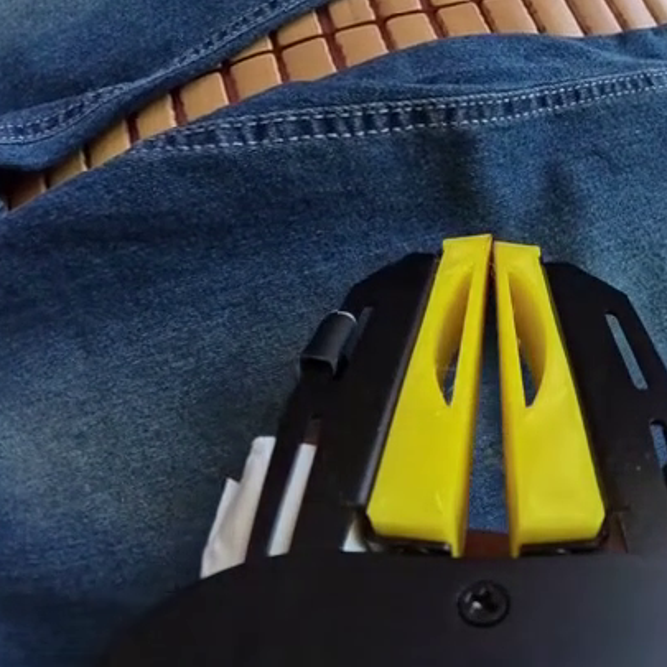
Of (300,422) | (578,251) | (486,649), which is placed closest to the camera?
(486,649)

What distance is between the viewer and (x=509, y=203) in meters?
0.150

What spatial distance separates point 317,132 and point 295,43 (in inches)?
1.79

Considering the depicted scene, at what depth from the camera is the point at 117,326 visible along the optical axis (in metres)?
0.168

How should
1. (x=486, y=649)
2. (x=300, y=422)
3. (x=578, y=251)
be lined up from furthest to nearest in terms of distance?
(x=578, y=251) → (x=300, y=422) → (x=486, y=649)

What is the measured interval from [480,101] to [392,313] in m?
0.103

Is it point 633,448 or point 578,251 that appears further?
point 578,251

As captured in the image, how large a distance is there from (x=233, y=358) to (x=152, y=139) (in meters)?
0.083

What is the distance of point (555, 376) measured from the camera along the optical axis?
0.078 metres

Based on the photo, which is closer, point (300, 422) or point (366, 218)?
point (300, 422)

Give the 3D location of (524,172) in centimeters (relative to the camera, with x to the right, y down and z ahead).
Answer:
(6.7, -5.8, 15.0)

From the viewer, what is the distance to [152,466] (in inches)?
6.45

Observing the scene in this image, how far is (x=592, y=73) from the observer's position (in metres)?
0.148

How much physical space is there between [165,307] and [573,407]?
5.47 inches

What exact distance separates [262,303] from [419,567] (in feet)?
0.386

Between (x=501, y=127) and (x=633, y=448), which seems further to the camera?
(x=501, y=127)

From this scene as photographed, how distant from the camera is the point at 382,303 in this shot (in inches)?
3.96

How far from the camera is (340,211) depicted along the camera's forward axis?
160 mm

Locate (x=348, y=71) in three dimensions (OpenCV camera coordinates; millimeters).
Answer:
(0, -97, 159)

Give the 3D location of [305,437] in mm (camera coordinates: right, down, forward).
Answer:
(-5, 18, 82)

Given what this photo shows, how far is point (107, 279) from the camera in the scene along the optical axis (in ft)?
0.550

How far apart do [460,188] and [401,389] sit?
0.315 ft

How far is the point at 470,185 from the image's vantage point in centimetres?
15.2
